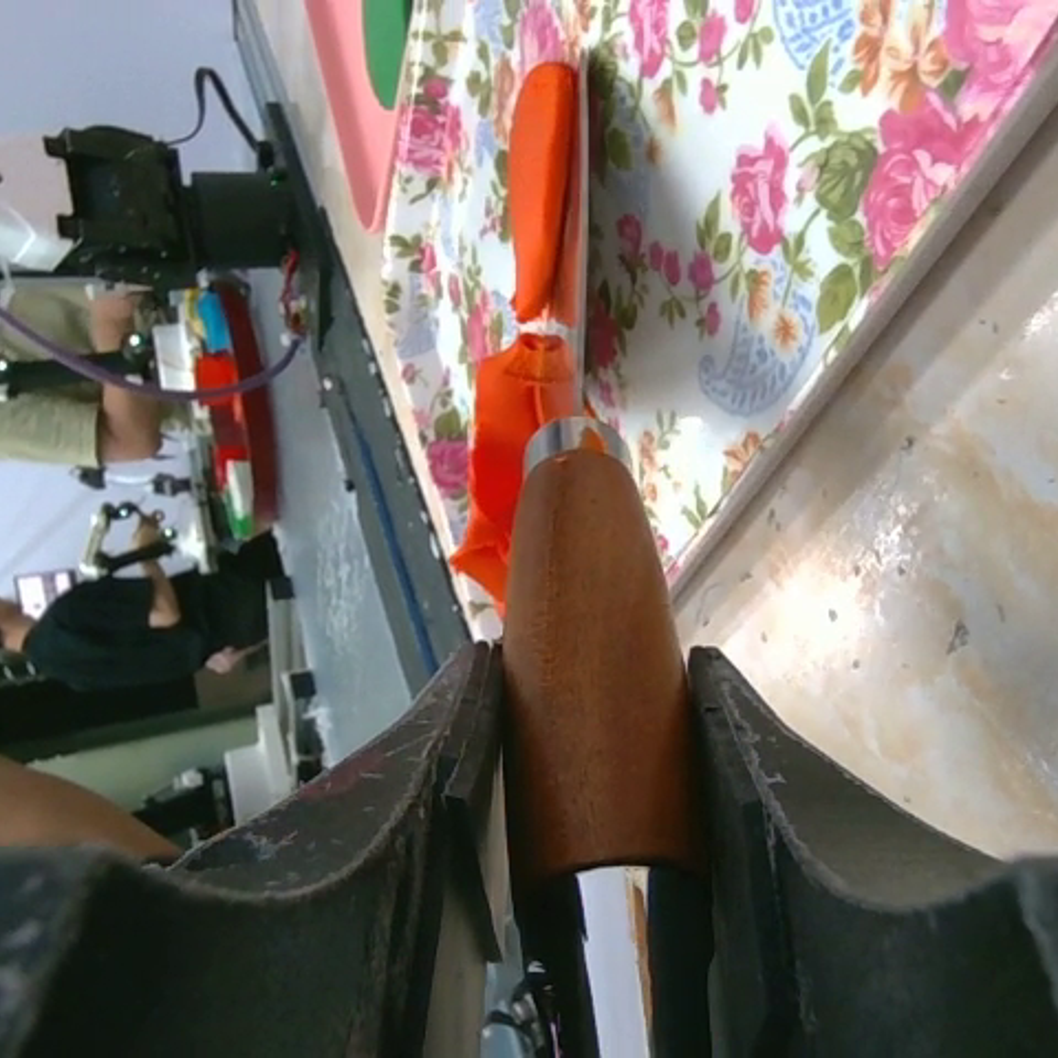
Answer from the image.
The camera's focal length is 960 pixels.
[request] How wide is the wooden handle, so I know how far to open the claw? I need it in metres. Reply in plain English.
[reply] Maybe 0.023 m.
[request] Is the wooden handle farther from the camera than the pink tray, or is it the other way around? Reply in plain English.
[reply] I'd go with the pink tray.
